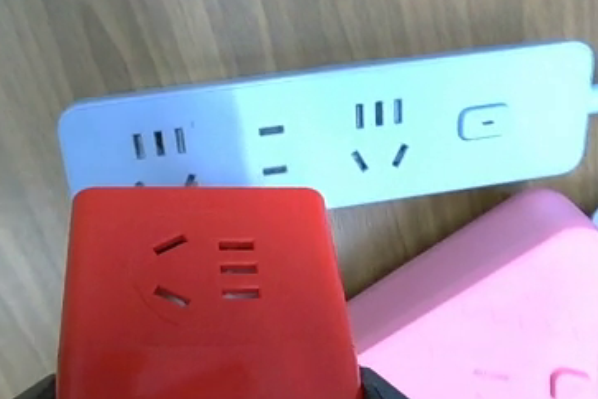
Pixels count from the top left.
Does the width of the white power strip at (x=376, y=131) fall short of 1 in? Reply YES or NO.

NO

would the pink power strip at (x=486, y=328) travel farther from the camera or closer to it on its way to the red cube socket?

closer

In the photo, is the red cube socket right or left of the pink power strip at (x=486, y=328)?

left

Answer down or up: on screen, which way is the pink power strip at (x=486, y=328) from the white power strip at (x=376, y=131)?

down

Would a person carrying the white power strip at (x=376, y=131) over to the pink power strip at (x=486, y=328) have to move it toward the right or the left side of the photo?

right

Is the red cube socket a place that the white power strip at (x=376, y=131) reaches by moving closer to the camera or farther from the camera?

closer

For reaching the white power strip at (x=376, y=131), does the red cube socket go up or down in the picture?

up

